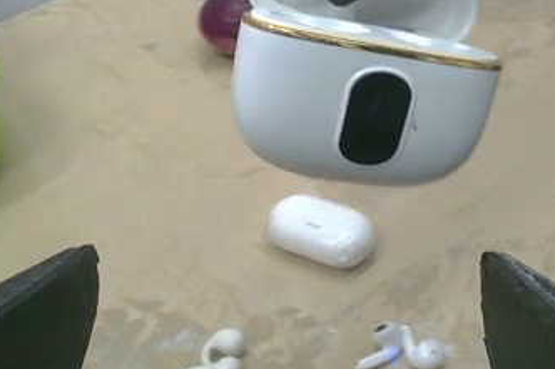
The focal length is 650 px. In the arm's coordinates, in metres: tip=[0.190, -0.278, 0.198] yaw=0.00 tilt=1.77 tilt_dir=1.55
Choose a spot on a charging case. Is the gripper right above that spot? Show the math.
Charging case: at (361, 109)
Spot straight below the gripper: (285, 271)
Gap right in the picture ~ 0.019 m
Gap up in the picture ~ 0.000 m
Picture right, in the arm's axes = (cos(yaw), sin(yaw)) = (cos(0.00), sin(0.00)) = (1.000, 0.000)
Picture up, in the arm's axes = (-sin(yaw), cos(yaw)) = (0.000, 1.000)
Move = gap right * picture right + gap up * picture up = 0.019 * (1.000, 0.000) + 0.000 * (0.000, 1.000) = (0.019, 0.000) m
New position = tip + move = (0.190, -0.278) + (0.019, 0.000) = (0.209, -0.278) m
Distance to move = sqrt(0.019**2 + 0.000**2) = 0.019 m
Lined up (within 0.02 m)? 0.019 < 0.02, so yes
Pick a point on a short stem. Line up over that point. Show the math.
Short stem: at (378, 359)
Spot straight below the gripper: (285, 271)
Gap right in the picture ~ 0.027 m
Gap up in the picture ~ 0.104 m (measured parallel to the ground, though from here the point appears below the landing spot)
Picture right, in the arm's axes = (cos(yaw), sin(yaw)) = (cos(0.00), sin(0.00)) = (1.000, 0.000)
Picture up, in the arm's axes = (-sin(yaw), cos(yaw)) = (0.000, 1.000)
Move = gap right * picture right + gap up * picture up = 0.027 * (1.000, 0.000) + 0.104 * (0.000, 1.000) = (0.027, 0.104) m
New position = tip + move = (0.190, -0.278) + (0.027, 0.104) = (0.217, -0.174) m
Distance to move = sqrt(0.027**2 + 0.104**2) = 0.107 m
Already lined up (within 0.02 m)? 0.107 >= 0.02, so no
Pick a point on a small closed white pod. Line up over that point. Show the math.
Small closed white pod: at (321, 231)
Spot straight below the gripper: (285, 271)
Gap right in the picture ~ 0.000 m
Gap up in the picture ~ 0.179 m
Picture right, in the arm's axes = (cos(yaw), sin(yaw)) = (cos(0.00), sin(0.00)) = (1.000, 0.000)
Picture up, in the arm's axes = (-sin(yaw), cos(yaw)) = (0.000, 1.000)
Move = gap right * picture right + gap up * picture up = 0.000 * (1.000, 0.000) + 0.179 * (0.000, 1.000) = (0.000, 0.179) m
New position = tip + move = (0.190, -0.278) + (0.000, 0.179) = (0.190, -0.099) m
Distance to move = sqrt(0.000**2 + 0.179**2) = 0.179 m
Already lined up (within 0.02 m)? 0.179 >= 0.02, so no
